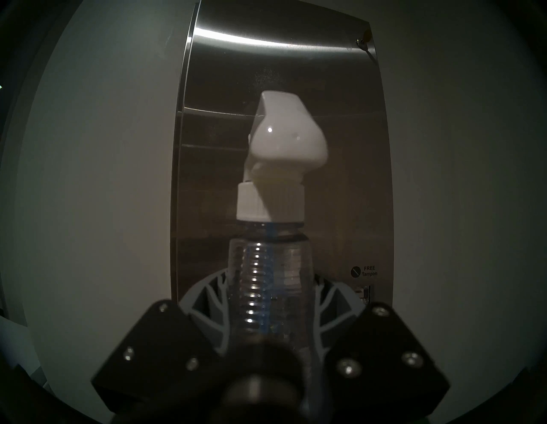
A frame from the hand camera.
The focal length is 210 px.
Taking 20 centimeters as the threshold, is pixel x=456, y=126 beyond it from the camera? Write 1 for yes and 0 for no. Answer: 1
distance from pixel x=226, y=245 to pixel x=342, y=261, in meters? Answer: roughly 0.157 meters
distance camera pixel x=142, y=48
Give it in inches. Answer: I'd say 10.7 inches.
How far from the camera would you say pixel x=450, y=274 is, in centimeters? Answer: Estimated at 40.2 centimeters.
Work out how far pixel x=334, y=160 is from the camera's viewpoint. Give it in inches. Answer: Around 11.2 inches.
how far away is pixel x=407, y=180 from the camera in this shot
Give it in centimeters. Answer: Its depth is about 38.2 centimeters.
